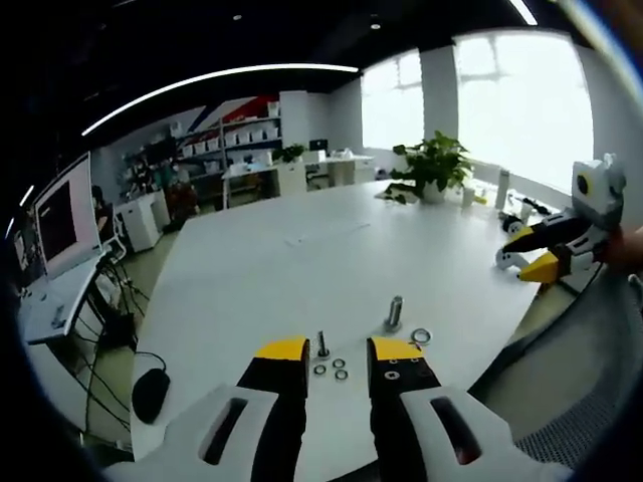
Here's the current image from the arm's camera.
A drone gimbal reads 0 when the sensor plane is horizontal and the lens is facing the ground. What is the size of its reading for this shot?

63°

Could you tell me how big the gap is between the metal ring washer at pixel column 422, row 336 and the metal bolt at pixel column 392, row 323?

23 mm

